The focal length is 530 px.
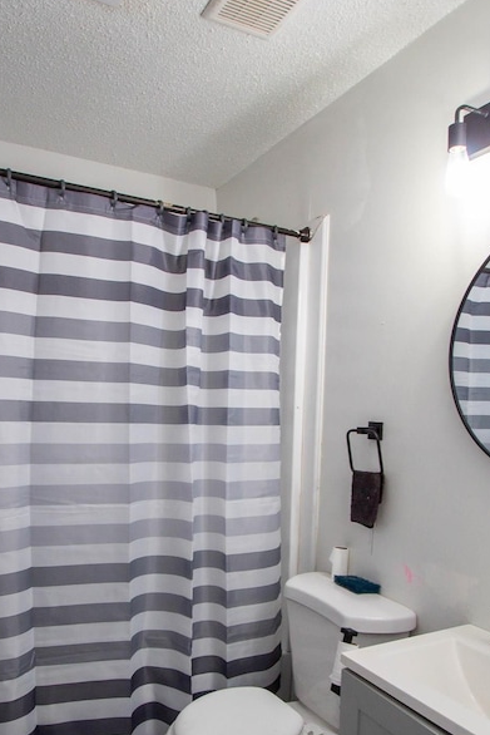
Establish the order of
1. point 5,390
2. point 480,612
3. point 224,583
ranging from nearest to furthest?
point 480,612
point 5,390
point 224,583

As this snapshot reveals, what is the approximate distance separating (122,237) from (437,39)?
1050 mm

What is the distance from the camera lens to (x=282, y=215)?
224 centimetres

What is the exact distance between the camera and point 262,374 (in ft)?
6.46

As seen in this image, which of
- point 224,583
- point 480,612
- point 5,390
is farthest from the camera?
point 224,583

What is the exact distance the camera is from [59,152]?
7.83 ft

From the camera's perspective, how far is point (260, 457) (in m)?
1.92

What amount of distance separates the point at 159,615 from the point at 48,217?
135cm

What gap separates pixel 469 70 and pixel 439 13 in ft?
0.67

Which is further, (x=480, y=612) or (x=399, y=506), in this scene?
(x=399, y=506)

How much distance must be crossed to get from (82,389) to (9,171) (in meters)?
0.64

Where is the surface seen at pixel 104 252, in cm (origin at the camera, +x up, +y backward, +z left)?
(35, -175, 45)

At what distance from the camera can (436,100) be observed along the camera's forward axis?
1.61 m

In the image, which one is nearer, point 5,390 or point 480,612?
point 480,612

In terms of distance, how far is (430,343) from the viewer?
155 centimetres

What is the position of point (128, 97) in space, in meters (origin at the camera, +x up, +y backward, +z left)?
(0.91, -1.98, 0.41)

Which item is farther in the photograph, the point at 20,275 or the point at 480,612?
the point at 20,275

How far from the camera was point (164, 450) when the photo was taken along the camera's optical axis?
5.93 feet

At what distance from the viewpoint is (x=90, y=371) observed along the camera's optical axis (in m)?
1.69

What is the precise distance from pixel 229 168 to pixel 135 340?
3.75 ft

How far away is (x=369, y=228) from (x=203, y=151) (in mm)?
915

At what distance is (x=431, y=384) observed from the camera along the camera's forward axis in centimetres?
153

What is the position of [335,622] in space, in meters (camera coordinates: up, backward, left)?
(-0.75, -1.47, -0.26)
